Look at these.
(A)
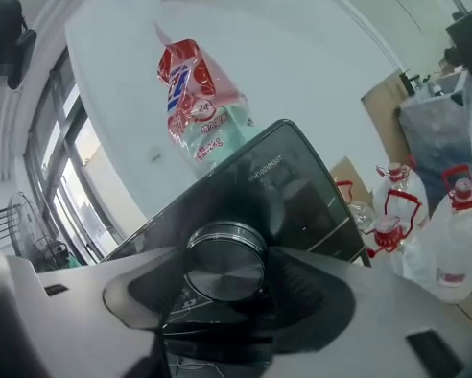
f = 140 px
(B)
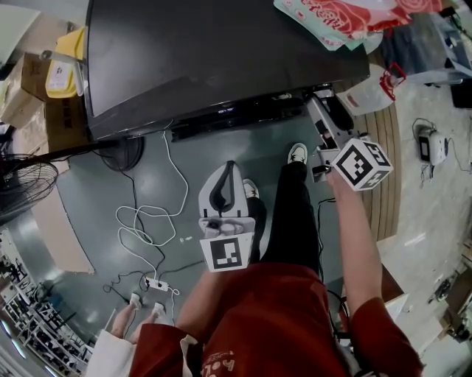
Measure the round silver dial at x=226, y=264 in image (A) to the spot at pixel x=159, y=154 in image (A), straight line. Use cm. 98.7 cm
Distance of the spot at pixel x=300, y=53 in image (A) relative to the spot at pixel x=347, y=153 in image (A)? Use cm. 72.4 cm
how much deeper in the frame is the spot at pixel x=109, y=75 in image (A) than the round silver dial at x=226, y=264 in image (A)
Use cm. 65.3 cm
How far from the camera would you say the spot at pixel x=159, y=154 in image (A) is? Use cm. 88.7 cm
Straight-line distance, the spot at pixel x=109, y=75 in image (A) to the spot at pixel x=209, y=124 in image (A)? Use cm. 147.1 cm
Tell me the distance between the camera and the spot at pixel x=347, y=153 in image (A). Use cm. 81.5 cm
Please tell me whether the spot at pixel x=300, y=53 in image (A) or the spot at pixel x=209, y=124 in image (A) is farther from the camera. the spot at pixel x=300, y=53 in image (A)
